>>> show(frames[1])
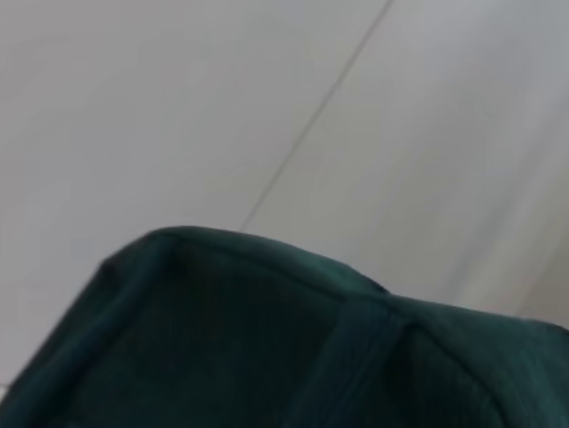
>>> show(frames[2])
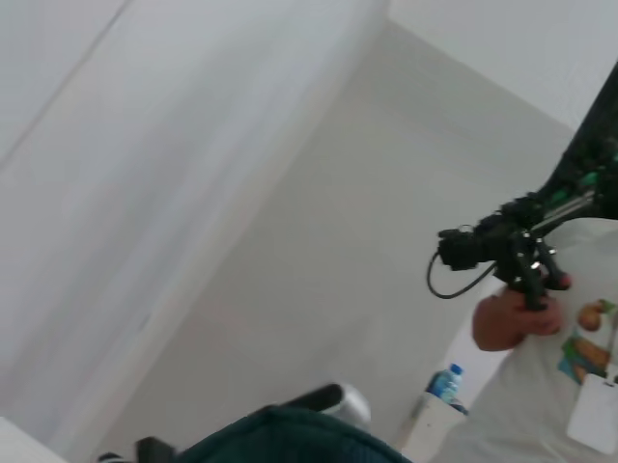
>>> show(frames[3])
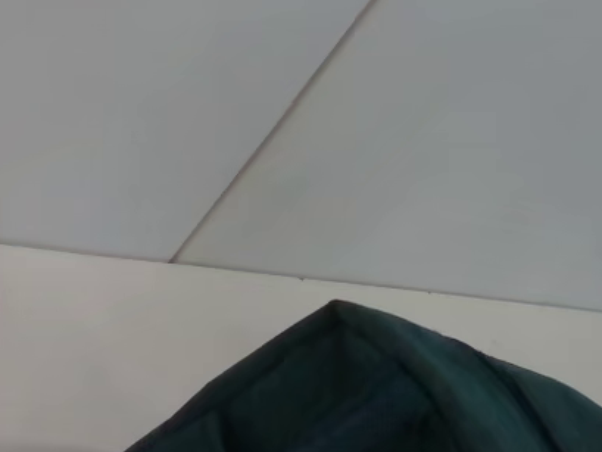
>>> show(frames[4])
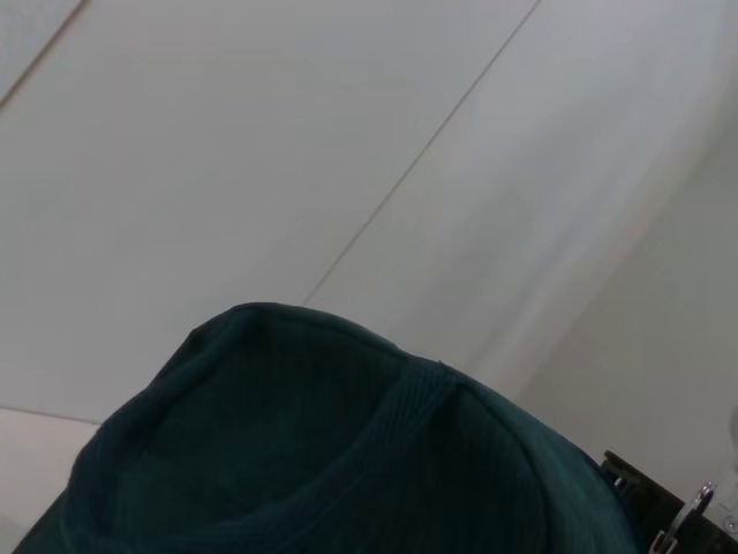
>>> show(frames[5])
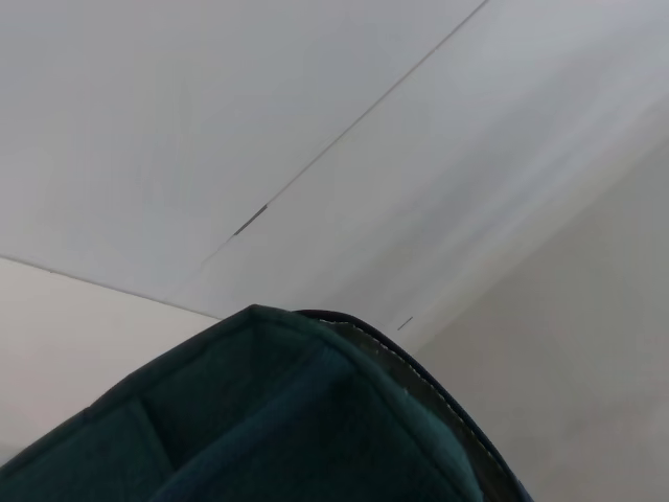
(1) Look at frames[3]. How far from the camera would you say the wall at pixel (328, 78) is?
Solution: Roughly 43.0cm.
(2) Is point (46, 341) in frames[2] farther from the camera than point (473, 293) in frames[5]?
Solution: No.
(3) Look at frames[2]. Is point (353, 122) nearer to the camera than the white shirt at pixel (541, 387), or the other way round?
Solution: The white shirt at pixel (541, 387).
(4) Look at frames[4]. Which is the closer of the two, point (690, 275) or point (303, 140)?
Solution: Point (303, 140).
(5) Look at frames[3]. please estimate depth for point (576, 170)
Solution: Roughly 59.7cm.
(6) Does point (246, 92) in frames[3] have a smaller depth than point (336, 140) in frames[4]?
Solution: Yes.
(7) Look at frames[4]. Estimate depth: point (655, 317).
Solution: Roughly 165.7cm.
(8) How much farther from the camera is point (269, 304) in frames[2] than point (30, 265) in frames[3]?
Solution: 121.9cm.
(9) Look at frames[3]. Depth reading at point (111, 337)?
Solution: Roughly 42.7cm.
